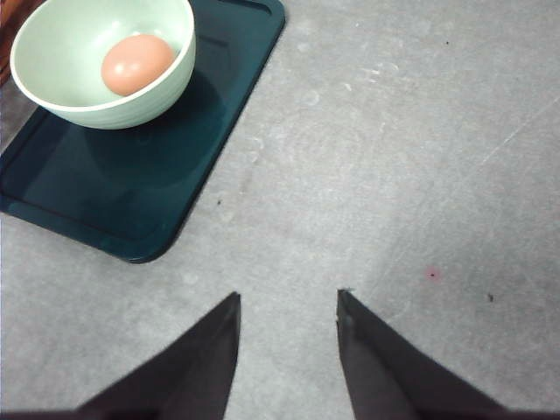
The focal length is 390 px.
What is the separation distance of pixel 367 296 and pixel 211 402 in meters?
0.184

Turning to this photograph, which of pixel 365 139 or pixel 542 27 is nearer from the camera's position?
pixel 365 139

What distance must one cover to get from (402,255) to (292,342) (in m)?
0.093

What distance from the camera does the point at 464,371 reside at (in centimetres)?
23.8

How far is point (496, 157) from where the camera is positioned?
0.295 meters

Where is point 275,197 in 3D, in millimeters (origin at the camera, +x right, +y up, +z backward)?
(-9, 9, -294)

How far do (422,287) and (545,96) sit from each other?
189 mm

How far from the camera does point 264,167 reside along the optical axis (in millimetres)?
305

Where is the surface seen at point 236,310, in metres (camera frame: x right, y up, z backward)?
(-0.014, -0.029, -0.113)

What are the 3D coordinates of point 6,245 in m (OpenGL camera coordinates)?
(-0.207, -0.027, -0.292)

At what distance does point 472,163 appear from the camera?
294mm

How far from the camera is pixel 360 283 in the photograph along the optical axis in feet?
0.866

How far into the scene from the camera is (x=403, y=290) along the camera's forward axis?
0.260 m

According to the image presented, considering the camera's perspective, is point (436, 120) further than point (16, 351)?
Yes

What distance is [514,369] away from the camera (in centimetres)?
23.7

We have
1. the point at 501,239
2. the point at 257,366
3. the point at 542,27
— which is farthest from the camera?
the point at 542,27

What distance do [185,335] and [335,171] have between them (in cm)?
22.1

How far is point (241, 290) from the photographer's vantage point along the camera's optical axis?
268 millimetres

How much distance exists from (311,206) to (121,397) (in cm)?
22.6

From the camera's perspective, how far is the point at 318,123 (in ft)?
1.042

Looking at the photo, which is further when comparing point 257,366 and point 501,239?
point 501,239

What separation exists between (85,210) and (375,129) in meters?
0.229

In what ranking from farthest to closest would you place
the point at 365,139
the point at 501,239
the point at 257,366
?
the point at 365,139 > the point at 501,239 > the point at 257,366
